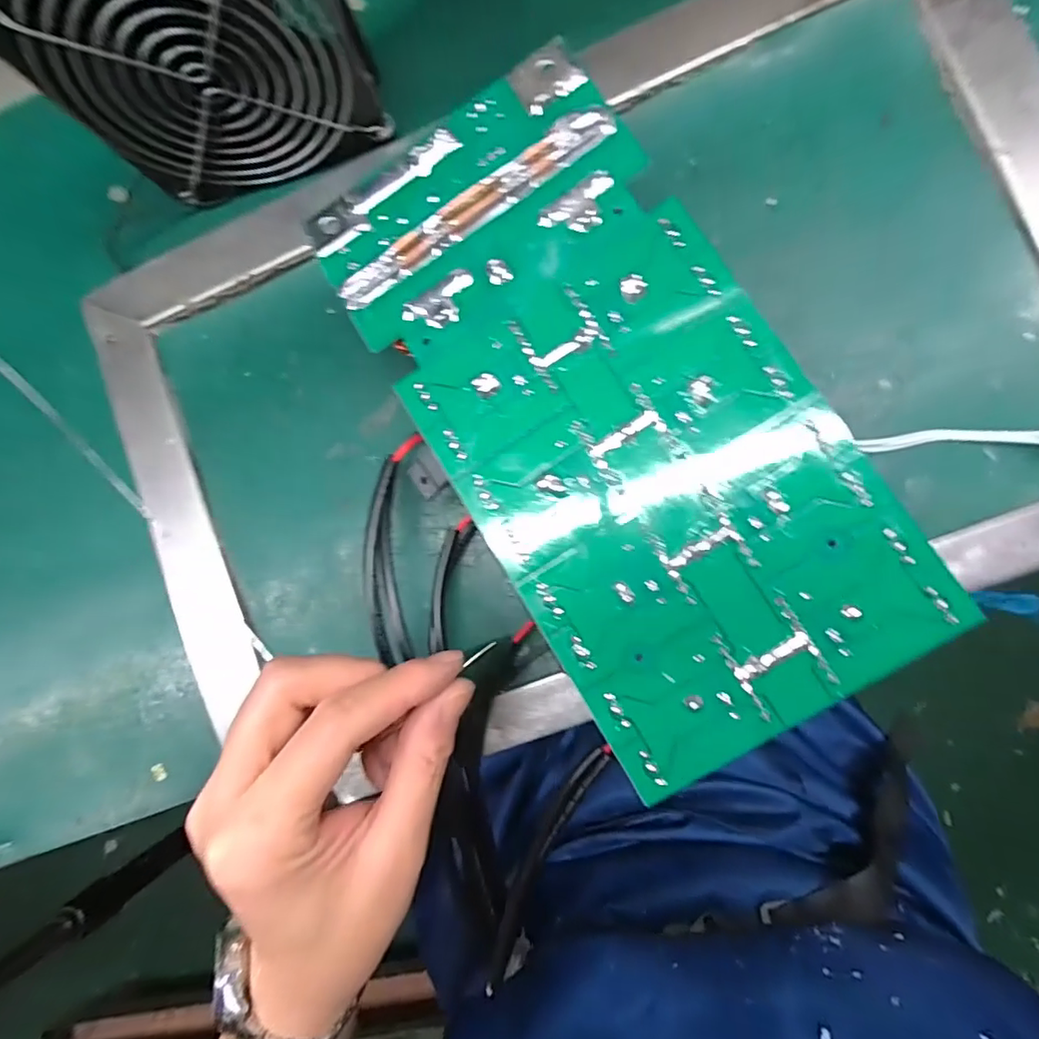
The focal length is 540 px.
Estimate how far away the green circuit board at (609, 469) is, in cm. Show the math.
Endpoints: (431, 129), (820, 714)
Real span ≈ 26.1 cm
Span in the image = √((820 − 431)² + (714 − 129)²) = 703 px
Depth = focal length × real span / span in the image = 540 × 26.1 / 703 = 20.0 cm
